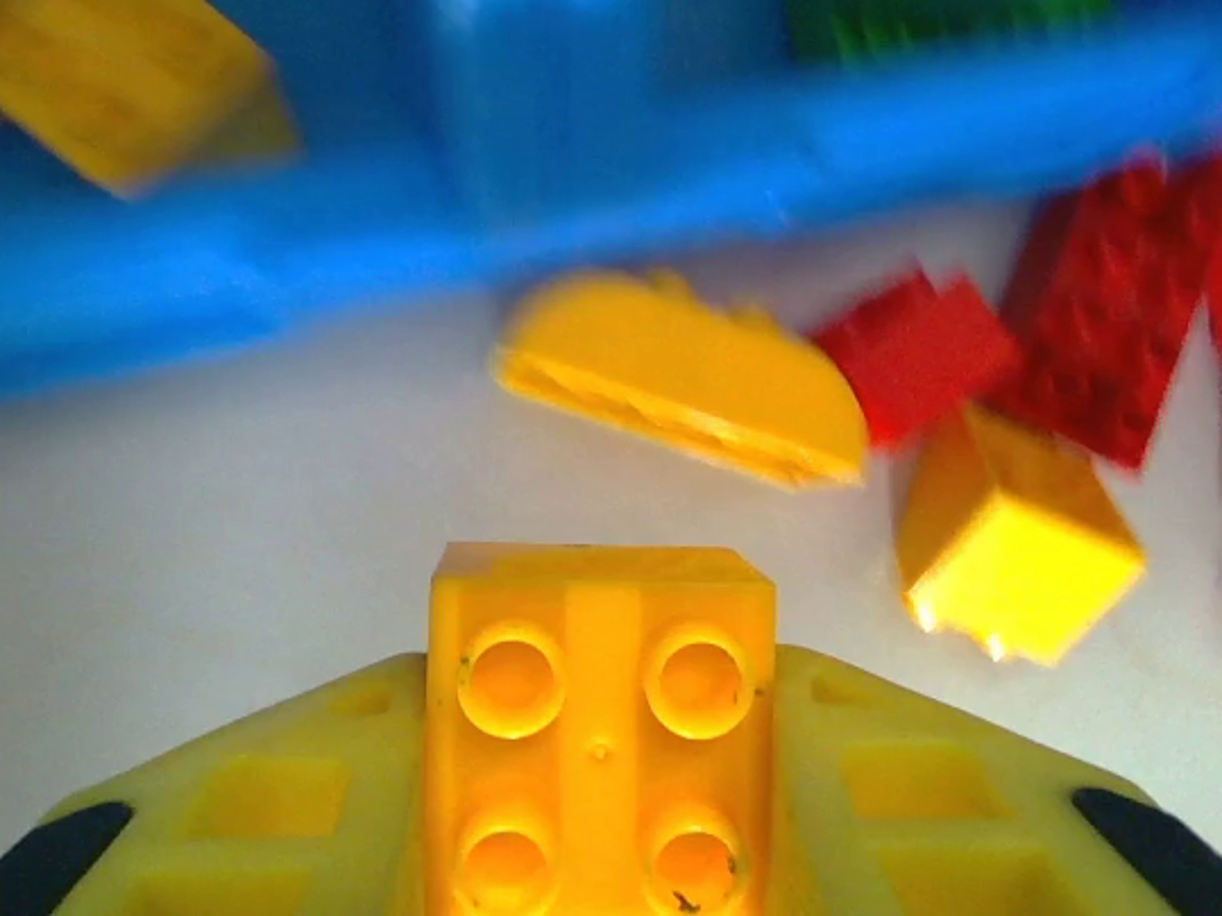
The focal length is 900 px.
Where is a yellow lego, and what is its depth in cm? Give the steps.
Pixel: (620, 350)
Endpoints: (522, 309), (865, 428)
Size in pixels = √((865 - 522)² + (428 - 309)²) = 363 px
True size ≈ 6.1 cm
Distance from the camera = focal length × true size / size in pixels = 900 × 6.1 / 363 = 15.1 cm
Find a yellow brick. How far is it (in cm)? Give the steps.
Pixel: (599, 679)
Endpoints: (428, 729), (772, 735)
Size in pixels = √((772 - 428)² + (735 - 729)²) = 344 px
True size ≈ 2.8 cm
Distance from the camera = focal length × true size / size in pixels = 900 × 2.8 / 344 = 7.3 cm
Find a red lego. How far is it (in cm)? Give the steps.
Pixel: (917, 350)
Endpoints: (882, 291), (953, 410)
Size in pixels = √((953 - 882)² + (410 - 291)²) = 139 px
True size ≈ 2.5 cm
Distance from the camera = focal length × true size / size in pixels = 900 × 2.5 / 139 = 16.2 cm
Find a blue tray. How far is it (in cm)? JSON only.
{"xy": [529, 94], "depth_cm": 10.6}
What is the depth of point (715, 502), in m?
0.177
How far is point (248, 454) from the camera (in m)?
0.164
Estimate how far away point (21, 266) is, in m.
0.108
